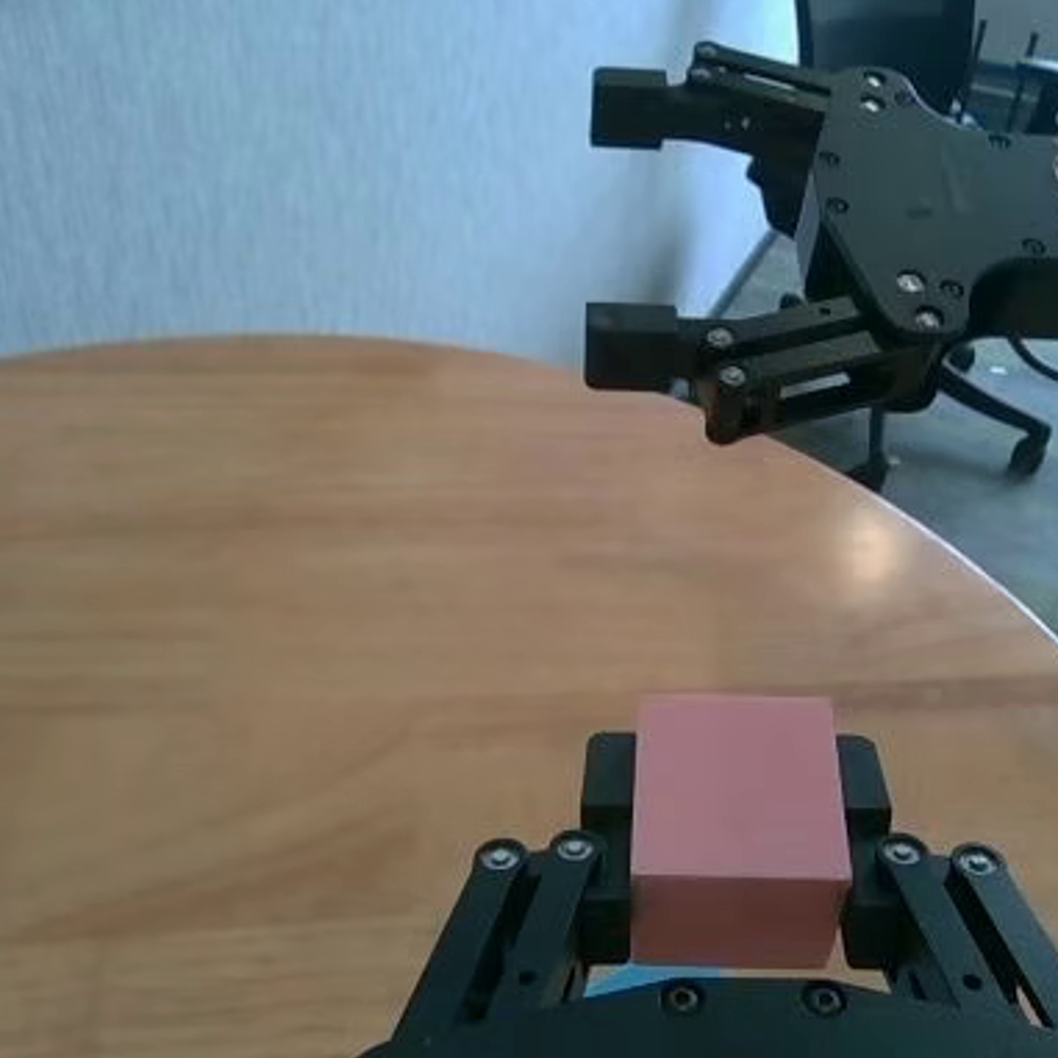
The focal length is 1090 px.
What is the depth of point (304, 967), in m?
0.268
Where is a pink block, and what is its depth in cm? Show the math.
Location: (740, 831)
Edges: (634, 830), (845, 830)
Span in pixels = 845 - 634 = 211 px
Real span ~ 2.8 cm
Distance = focal length * real span / span in pixels = 1090 * 2.8 / 211 = 14.5 cm
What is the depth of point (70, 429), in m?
0.433
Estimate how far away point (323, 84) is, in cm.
74.1
